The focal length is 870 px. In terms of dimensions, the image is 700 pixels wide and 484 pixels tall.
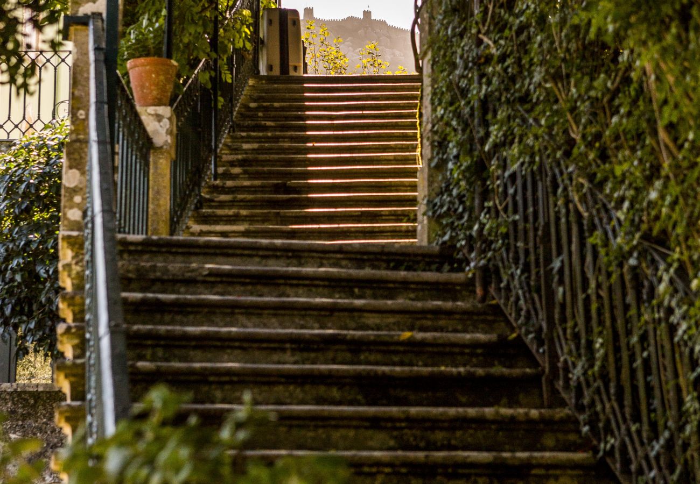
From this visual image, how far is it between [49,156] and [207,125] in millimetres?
2083

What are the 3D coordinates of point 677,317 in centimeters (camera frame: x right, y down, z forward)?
(104, 24, 278)

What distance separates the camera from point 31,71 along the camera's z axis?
6.42 m

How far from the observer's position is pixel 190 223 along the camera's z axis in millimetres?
6219

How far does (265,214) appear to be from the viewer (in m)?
6.46

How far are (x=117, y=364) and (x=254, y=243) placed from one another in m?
2.11

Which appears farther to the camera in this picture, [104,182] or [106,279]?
[104,182]

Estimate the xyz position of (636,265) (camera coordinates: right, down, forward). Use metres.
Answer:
(1.01, 0.08, 3.09)

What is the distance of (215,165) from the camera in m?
6.72

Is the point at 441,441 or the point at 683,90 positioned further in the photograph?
the point at 441,441

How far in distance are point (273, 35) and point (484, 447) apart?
29.6ft

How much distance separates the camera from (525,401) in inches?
145

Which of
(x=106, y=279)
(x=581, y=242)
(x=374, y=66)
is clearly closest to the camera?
(x=106, y=279)

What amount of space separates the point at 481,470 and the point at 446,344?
28.1 inches

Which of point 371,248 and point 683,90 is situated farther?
point 371,248

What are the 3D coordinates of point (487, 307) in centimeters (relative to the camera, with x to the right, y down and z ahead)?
(65, 31, 414)

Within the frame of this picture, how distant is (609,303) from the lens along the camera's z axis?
10.7ft

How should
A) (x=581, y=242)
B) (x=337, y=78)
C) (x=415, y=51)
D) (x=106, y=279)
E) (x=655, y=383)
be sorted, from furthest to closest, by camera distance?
(x=337, y=78)
(x=415, y=51)
(x=581, y=242)
(x=655, y=383)
(x=106, y=279)

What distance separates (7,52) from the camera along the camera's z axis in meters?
6.37

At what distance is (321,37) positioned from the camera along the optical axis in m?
14.1

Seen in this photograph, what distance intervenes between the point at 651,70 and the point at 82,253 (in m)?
2.48

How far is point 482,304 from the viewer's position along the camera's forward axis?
4.15 meters

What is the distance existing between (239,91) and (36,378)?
12.0 ft
